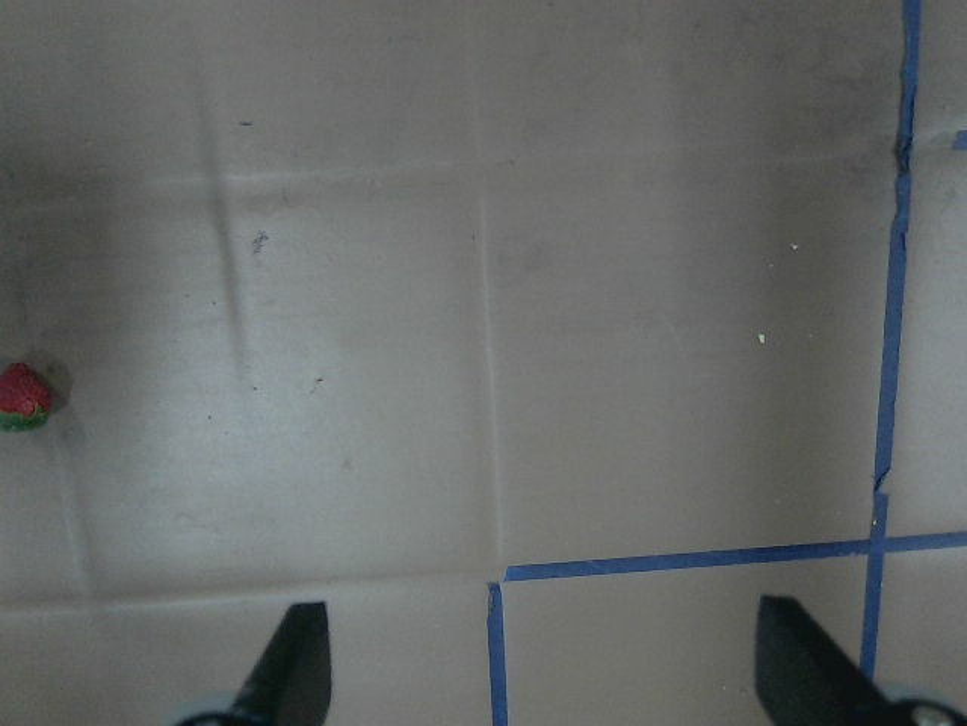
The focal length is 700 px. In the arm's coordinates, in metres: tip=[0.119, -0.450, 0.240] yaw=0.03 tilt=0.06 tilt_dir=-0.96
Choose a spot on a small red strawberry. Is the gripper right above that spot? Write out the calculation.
Small red strawberry: pixel (24, 397)
Going straight down, the gripper lands at: (497, 404)
Gap right in the image ≈ -0.252 m
Gap up in the image ≈ 0.014 m
Image right, in the arm's axes = (cos(yaw), sin(yaw)) = (cos(0.03), sin(0.03)) = (1.000, 0.030)
Image up, in the arm's axes = (-sin(yaw), cos(yaw)) = (-0.030, 1.000)
Move = gap right · image right + gap up · image up = -0.252 · (1.000, 0.030) + 0.014 · (-0.030, 1.000) = (-0.252, 0.006) m
Goal = tip + move = (0.119, -0.450) + (-0.252, 0.006) = (-0.133, -0.444) m
Length of the move = √((-0.252)² + 0.006²) = 0.252 m
Lined up (within 0.02 m)? 0.252 ≥ 0.02, so no
